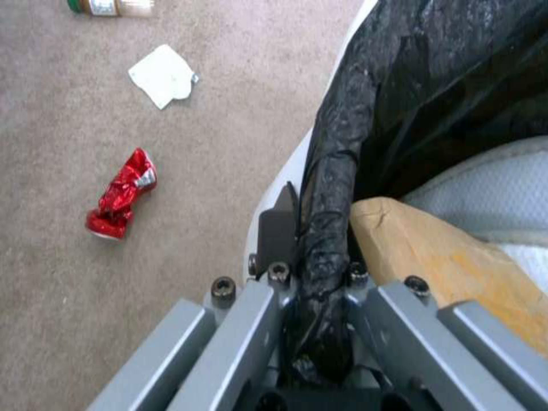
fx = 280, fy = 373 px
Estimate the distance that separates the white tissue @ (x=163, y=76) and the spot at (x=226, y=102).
127 mm
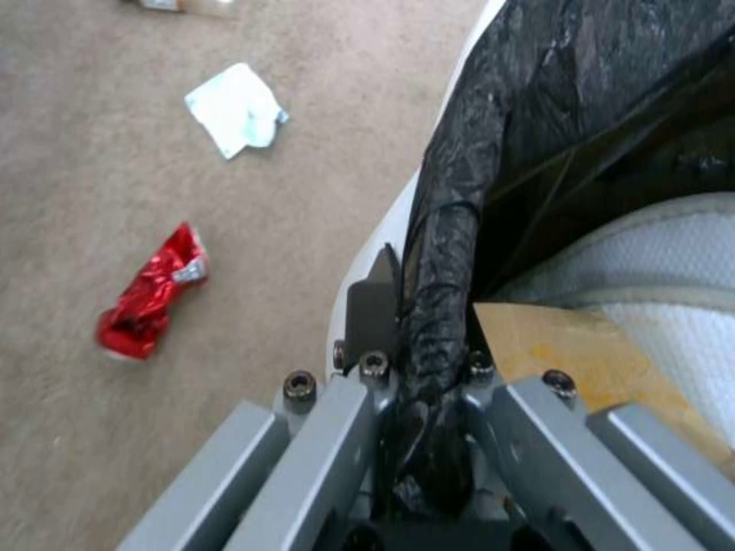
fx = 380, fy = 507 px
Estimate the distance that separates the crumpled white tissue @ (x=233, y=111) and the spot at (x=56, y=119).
204 mm
